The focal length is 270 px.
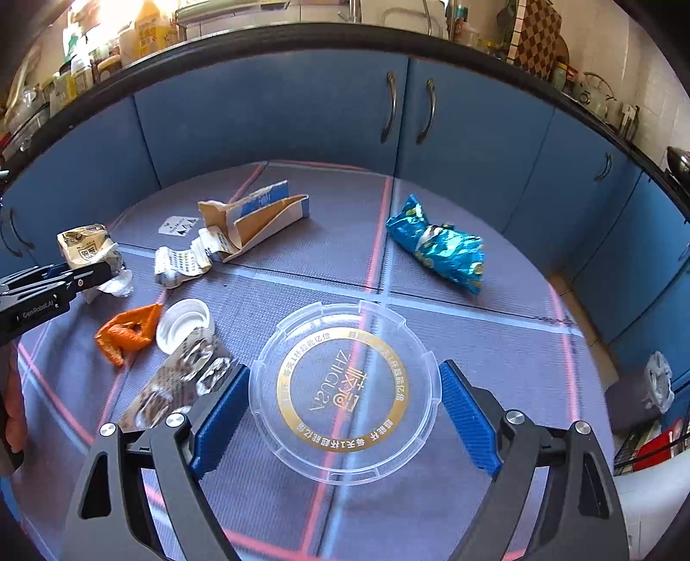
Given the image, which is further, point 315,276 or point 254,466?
point 315,276

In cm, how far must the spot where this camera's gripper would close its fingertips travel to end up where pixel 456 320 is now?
8.2

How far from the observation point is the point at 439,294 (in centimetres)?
17.6

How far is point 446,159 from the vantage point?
0.403 meters

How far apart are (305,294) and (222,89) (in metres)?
0.285

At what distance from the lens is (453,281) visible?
176 mm

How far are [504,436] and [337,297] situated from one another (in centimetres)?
12.9

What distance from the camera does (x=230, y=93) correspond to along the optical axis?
0.236 meters

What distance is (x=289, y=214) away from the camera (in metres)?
0.201

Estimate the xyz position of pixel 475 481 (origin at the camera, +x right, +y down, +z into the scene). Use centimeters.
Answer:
(7.0, 10.1, 10.3)

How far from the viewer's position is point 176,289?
0.171 metres

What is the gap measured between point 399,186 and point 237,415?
25.1 cm

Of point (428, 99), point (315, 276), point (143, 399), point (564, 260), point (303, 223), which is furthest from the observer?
point (564, 260)

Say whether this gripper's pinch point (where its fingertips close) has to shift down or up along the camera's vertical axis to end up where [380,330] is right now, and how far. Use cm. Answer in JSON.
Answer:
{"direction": "up", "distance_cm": 1.9}

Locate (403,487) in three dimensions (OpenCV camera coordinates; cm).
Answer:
(2.9, 9.7, 10.4)

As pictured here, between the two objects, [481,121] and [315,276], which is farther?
[481,121]

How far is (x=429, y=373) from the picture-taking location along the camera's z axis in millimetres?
111

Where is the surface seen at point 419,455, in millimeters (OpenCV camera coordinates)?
(38, 84, 114)

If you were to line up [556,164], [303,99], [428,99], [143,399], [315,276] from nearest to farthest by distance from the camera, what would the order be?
[143,399], [315,276], [303,99], [428,99], [556,164]

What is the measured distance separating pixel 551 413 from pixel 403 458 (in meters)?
0.114

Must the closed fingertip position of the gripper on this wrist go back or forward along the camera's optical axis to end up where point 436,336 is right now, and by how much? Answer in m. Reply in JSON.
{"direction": "forward", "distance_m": 0.027}

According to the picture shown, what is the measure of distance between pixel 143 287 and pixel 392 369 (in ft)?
0.648

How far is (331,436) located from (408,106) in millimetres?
409

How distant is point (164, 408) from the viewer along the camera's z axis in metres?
0.092

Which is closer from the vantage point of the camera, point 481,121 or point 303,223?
point 303,223

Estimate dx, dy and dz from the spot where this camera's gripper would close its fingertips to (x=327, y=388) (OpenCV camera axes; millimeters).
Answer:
(-8, 5, -19)

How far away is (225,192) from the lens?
9.78 inches
